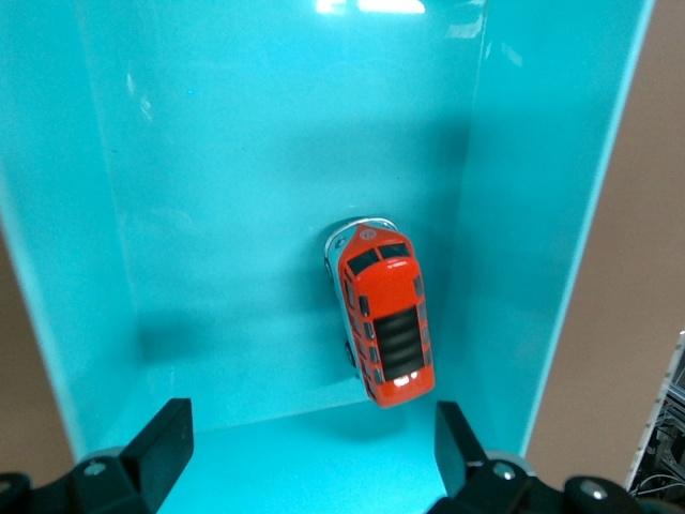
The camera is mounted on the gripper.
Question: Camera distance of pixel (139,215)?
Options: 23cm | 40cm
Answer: 23cm

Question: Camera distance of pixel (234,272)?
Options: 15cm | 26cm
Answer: 26cm

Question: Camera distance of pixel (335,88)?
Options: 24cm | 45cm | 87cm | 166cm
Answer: 24cm

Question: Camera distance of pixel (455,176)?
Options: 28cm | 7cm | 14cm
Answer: 28cm

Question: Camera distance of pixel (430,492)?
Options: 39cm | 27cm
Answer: 27cm

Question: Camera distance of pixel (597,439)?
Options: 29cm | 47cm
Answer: 47cm

